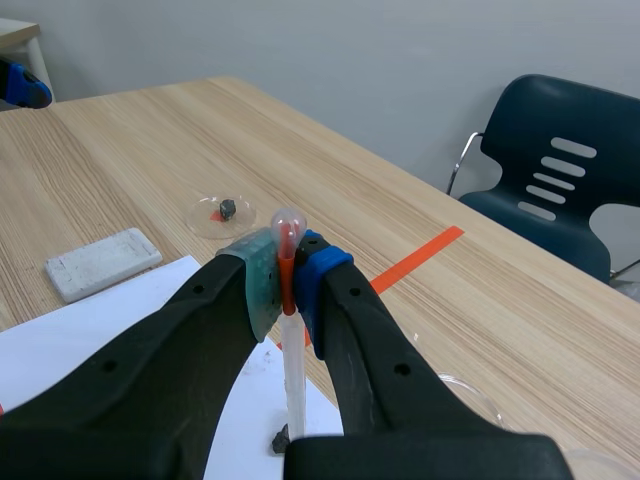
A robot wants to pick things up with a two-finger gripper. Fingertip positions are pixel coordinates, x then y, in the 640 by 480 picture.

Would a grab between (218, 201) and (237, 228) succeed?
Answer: Yes

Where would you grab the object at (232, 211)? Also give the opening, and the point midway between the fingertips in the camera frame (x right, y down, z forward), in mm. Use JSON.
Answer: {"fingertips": [[214, 218], [241, 210]], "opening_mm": 39, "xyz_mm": [-130, -31, 518]}

